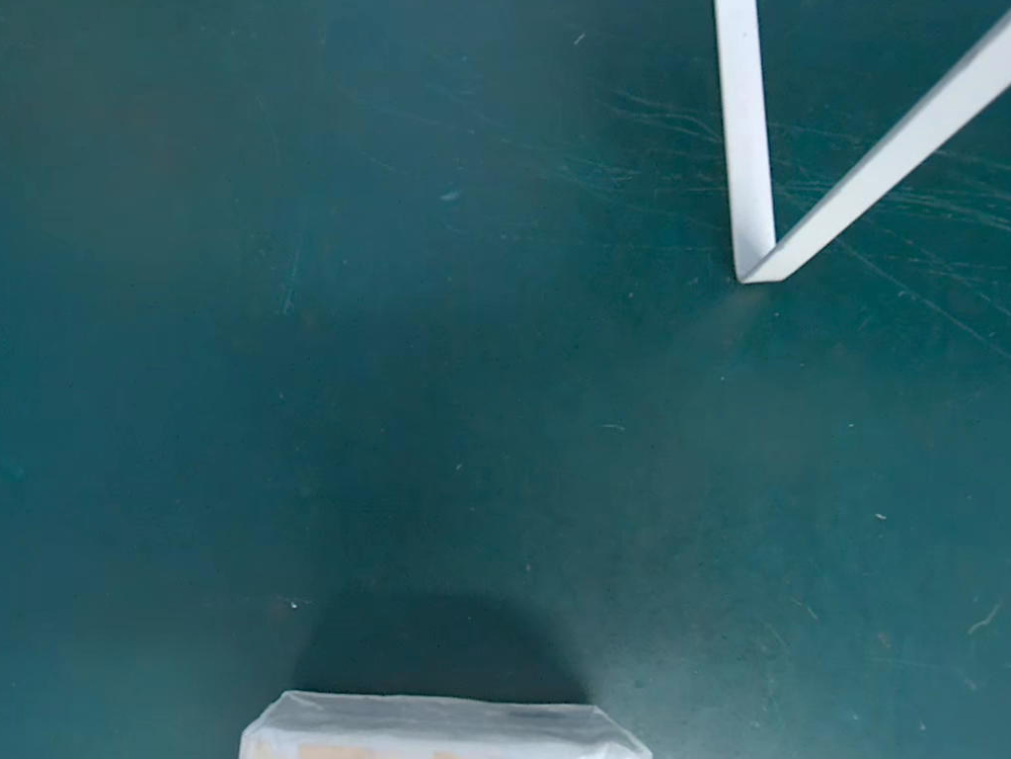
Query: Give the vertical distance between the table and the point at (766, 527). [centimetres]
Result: The point at (766, 527) is 0.0 cm above the table.
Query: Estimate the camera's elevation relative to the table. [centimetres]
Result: The lens's height over the table is 18.7 cm.
